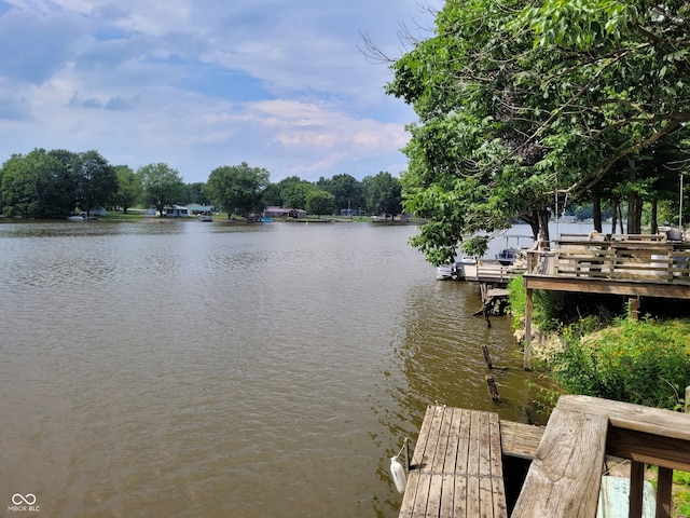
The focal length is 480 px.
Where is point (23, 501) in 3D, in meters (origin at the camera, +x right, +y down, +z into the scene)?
(-5.57, 4.19, 8.39)

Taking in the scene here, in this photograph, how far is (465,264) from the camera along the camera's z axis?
32.1 metres

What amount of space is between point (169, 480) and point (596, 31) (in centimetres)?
983

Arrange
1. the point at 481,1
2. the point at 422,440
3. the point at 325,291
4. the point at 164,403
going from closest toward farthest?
the point at 422,440 < the point at 481,1 < the point at 164,403 < the point at 325,291

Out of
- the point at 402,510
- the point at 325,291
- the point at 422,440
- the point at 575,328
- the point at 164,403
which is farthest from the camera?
the point at 325,291

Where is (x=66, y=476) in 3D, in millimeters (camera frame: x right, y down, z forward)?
(-5263, 4103, 9148)

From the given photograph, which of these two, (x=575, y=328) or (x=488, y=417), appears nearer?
(x=488, y=417)

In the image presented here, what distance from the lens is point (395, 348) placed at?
56.9ft

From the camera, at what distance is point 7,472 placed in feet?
30.2

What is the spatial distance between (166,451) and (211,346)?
7.00 m

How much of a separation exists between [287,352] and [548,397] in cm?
828

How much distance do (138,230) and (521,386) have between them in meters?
74.1

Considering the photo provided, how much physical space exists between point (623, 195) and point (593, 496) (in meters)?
24.2

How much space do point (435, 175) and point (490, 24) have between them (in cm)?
657

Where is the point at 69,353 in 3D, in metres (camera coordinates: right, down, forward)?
(-8.97, 3.07, 15.78)

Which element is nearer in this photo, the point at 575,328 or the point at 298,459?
the point at 298,459

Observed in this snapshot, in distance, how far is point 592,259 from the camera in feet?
43.6

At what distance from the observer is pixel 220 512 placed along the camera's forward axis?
826cm

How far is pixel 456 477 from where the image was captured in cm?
619

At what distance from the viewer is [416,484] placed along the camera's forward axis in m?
6.12

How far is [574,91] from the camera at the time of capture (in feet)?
30.5

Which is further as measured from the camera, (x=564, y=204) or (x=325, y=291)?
(x=325, y=291)

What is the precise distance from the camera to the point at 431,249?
14.7m
